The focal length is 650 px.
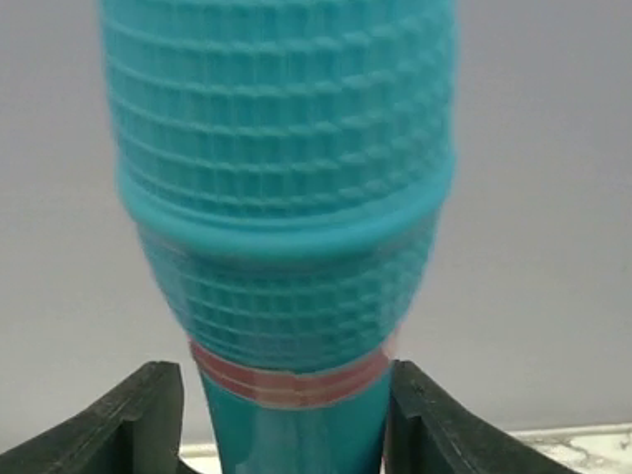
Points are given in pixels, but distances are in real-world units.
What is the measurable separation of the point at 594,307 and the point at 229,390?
1.398 ft

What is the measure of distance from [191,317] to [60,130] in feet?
0.944

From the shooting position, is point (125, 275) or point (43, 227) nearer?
point (43, 227)

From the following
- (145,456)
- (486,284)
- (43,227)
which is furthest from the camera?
(486,284)

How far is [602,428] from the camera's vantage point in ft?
1.766

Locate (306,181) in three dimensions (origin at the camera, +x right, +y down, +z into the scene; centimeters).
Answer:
(-0.1, -0.6, 7.5)

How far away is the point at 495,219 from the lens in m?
0.411

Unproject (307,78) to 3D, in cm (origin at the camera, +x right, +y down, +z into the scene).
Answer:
(-0.1, -1.6, 6.9)

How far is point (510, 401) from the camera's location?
52.4cm

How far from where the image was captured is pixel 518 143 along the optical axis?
37.8 cm

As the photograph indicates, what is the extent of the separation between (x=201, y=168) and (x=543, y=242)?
386 mm

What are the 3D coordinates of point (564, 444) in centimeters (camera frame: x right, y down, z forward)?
(20.5, 17.2, 52.5)

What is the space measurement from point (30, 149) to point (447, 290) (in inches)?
10.76

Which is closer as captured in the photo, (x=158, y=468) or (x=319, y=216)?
(x=319, y=216)

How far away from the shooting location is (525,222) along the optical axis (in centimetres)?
41.5

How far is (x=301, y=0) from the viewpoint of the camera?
0.066 meters

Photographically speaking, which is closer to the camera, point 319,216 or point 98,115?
point 319,216

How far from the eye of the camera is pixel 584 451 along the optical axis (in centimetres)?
51.9

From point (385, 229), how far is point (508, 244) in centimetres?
36.4

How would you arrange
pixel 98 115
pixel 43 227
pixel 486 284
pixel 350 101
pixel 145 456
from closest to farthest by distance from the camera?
pixel 350 101
pixel 145 456
pixel 98 115
pixel 43 227
pixel 486 284

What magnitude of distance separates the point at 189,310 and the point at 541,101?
319 mm

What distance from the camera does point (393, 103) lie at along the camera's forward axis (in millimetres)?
74

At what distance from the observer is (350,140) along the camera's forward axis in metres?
0.074
